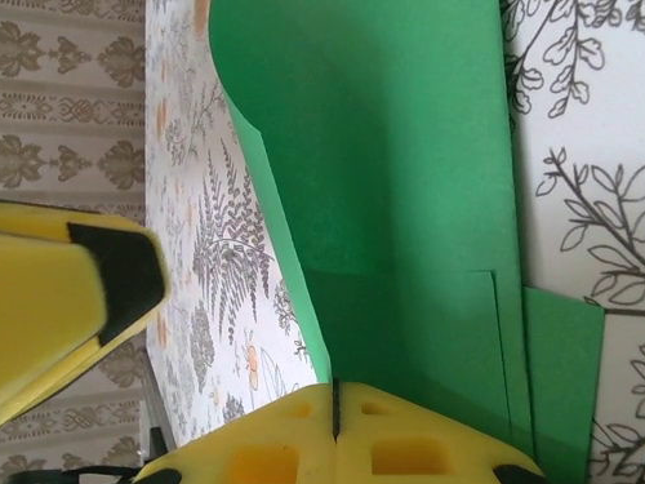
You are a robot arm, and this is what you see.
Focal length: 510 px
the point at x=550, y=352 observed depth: 0.07 metres
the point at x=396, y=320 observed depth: 0.10 metres
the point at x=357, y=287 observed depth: 0.10 metres
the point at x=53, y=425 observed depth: 0.69 metres
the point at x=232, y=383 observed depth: 0.24 metres
